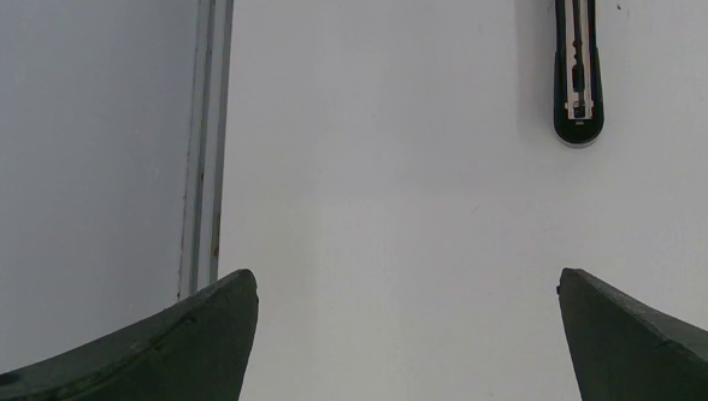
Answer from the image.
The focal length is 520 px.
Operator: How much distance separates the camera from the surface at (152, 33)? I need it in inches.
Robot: about 17.1 in
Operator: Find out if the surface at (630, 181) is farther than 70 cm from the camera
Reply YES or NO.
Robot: NO
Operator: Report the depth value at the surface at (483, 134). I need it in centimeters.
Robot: about 33.0 cm
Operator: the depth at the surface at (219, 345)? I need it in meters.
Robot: about 0.123 m
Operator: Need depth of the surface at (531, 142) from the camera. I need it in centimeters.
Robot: about 31.7 cm
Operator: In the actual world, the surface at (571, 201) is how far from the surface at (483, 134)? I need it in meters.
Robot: about 0.071 m
